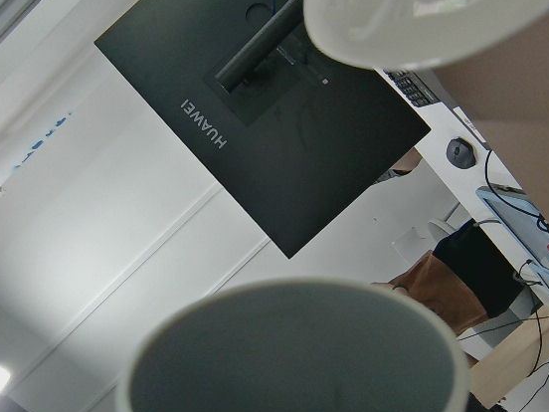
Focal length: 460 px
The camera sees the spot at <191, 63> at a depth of 79.7 cm.
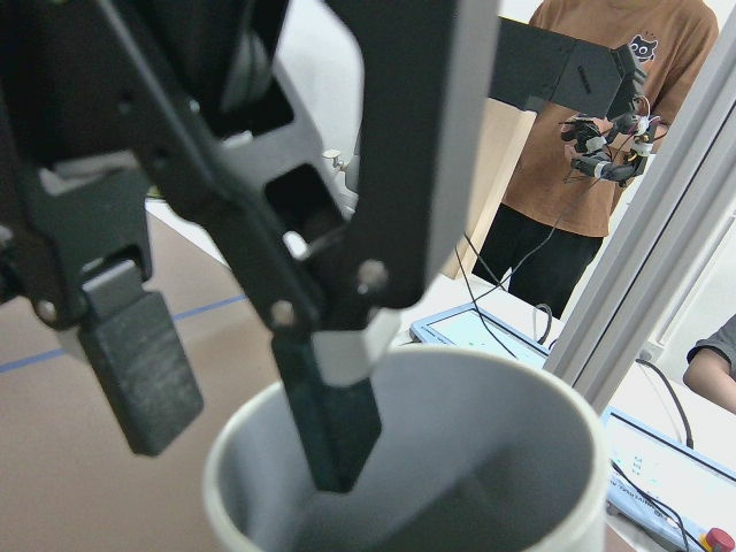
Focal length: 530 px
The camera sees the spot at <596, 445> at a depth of 11.5 cm.
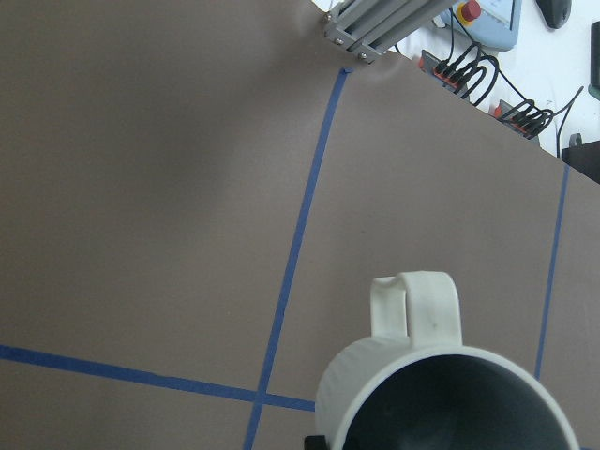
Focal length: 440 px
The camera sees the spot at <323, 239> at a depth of 45.1 cm.
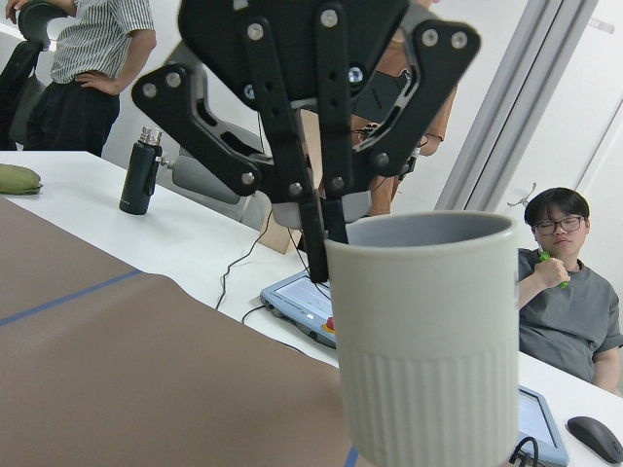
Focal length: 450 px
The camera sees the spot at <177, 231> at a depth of 117.1 cm.
